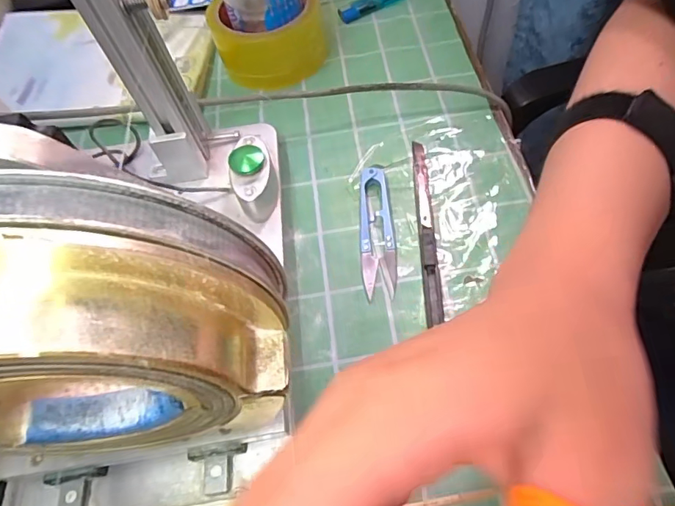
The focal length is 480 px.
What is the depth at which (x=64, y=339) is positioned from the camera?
110 millimetres

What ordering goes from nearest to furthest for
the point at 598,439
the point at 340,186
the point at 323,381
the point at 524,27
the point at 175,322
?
the point at 598,439 → the point at 175,322 → the point at 323,381 → the point at 340,186 → the point at 524,27

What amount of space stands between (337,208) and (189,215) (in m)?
0.228

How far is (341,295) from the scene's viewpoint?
0.317m

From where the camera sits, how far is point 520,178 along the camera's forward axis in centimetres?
34.7

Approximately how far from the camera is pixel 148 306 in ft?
0.404

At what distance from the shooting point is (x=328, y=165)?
14.95 inches

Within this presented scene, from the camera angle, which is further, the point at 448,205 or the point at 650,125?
the point at 448,205

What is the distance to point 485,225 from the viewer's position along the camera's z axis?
0.329 meters

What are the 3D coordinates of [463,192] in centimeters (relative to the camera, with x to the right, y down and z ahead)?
(9.4, -4.5, 34.5)

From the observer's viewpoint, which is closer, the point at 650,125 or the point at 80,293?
the point at 80,293

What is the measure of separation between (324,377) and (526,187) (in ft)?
0.657

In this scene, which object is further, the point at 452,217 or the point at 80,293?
the point at 452,217

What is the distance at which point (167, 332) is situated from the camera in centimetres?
12.3

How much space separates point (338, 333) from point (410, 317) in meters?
0.047

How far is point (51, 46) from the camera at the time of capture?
465 mm

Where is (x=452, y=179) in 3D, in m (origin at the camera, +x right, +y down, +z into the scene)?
(0.086, -0.055, 0.351)

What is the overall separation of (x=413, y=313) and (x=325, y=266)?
70mm

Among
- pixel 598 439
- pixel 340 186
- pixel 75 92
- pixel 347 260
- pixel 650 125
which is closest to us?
pixel 598 439

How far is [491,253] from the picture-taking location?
12.53 inches

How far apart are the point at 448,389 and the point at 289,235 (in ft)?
0.824

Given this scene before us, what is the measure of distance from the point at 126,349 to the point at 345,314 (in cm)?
20.3

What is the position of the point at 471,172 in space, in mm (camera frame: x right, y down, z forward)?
(102, -61, 352)
